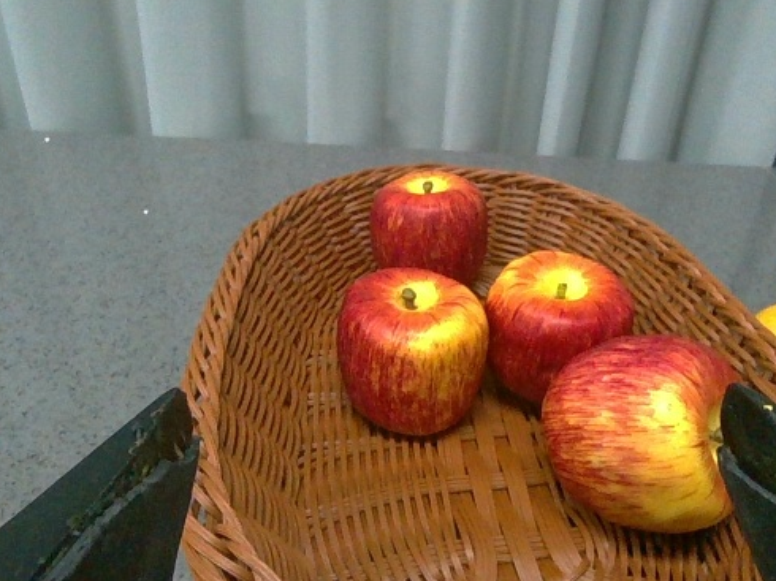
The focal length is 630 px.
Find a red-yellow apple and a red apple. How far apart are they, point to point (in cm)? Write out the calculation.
Red-yellow apple: at (555, 301), depth: about 26.9 cm
Red apple: at (410, 339), depth: about 25.9 cm
Difference in the image plane: about 6.4 cm
Depth difference = 26.9 - 25.9 = 1.0 cm
Straight-line distance = sqrt(difference in the image plane^2 + depth difference^2) = sqrt(6.4^2 + 1.0^2) = 6.5 cm
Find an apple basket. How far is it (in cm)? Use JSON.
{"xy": [333, 523], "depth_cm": 24.7}
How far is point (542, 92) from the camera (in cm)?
64.8
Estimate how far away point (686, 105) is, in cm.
64.6
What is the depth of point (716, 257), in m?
0.471
